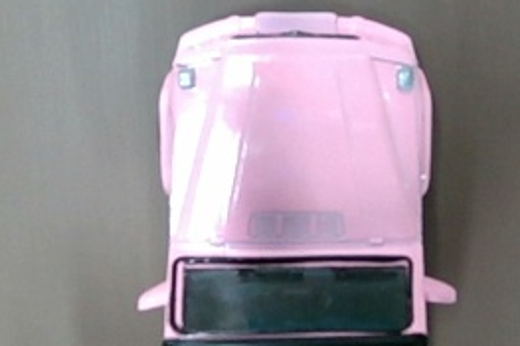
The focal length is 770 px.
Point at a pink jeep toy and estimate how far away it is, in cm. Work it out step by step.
Location: (291, 113)
Endpoints: (291, 14), (297, 334)
Size in the image = √((297 − 291)² + (334 − 14)²) = 320 px
Real size ≈ 5.7 cm
Depth = focal length × real size ÷ size in the image = 770 × 5.7 ÷ 320 = 13.7 cm
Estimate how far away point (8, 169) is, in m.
0.163
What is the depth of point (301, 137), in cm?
13.1
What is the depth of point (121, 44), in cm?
15.9
